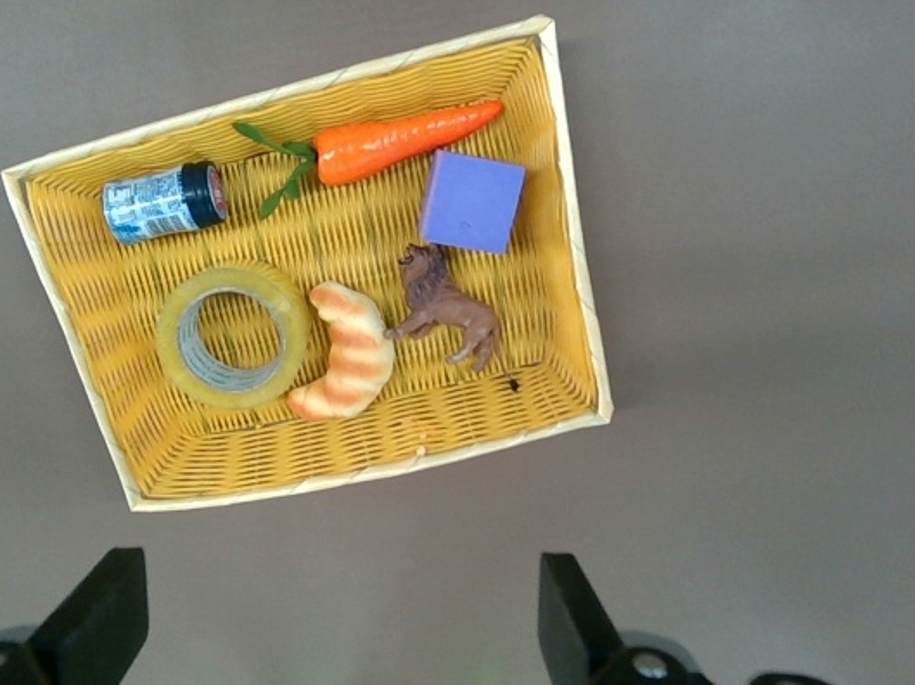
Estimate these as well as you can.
Is the gripper located left or right of the tape in the camera view?
Right

In the camera's frame, what displacement brings the striped croissant toy seen at column 360, row 357 to where the tape seen at column 213, row 383 is? Give left/right, up/down and forward/back.
Left by 11 cm / down by 2 cm / back by 0 cm

To line up with the gripper, should the purple block seen at column 471, row 199 travel right or left across the picture?
Left

Relative to the carrot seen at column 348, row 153, is the gripper positioned on the left or the right in this image?
Right

If the carrot were slid to the tape, which way would it move in the image, down or up?
Down

